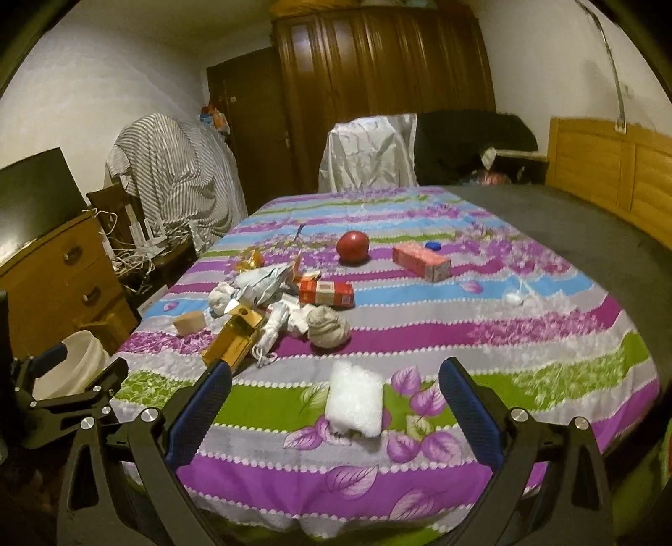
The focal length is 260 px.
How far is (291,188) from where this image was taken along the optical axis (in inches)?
102.08

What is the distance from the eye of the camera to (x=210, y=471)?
18.3 cm

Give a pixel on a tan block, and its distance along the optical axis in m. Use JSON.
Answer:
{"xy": [190, 322], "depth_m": 0.375}

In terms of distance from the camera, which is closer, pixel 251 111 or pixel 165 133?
pixel 165 133

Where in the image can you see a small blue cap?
[432,246]

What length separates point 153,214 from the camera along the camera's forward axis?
49.72 inches

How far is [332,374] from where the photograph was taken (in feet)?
0.855

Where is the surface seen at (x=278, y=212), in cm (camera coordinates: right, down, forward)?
(-24.9, -32.4, 107.6)

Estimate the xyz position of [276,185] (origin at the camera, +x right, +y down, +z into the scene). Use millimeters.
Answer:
(-631, -1089, 2570)

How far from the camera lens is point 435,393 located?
24.3 cm

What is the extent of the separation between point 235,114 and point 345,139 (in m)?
1.606

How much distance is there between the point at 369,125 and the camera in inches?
60.33

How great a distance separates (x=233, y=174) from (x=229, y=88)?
1.194m

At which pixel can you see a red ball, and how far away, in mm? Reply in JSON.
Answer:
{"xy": [353, 246], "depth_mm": 548}

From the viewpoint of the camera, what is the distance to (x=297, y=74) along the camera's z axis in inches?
64.57

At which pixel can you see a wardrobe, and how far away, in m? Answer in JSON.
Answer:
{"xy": [378, 84], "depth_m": 1.663}

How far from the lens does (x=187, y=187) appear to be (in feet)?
4.308

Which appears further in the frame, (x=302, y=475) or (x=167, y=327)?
(x=167, y=327)

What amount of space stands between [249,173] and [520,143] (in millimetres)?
2559

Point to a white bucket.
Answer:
(82,357)

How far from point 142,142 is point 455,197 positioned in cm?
180.8

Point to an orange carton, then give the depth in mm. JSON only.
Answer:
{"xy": [325, 291], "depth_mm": 404}

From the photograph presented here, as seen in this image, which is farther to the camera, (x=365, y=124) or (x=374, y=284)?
(x=365, y=124)
